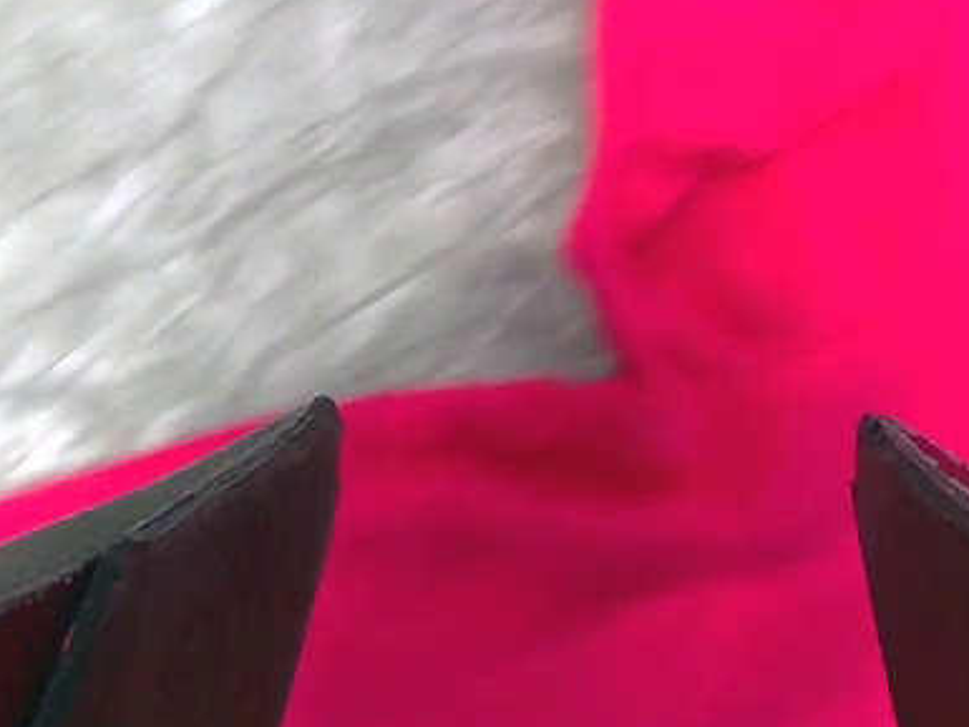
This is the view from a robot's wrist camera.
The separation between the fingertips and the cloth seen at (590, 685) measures 0.067 m.
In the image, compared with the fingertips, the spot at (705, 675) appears lower.
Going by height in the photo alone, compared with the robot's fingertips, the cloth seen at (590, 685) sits lower.
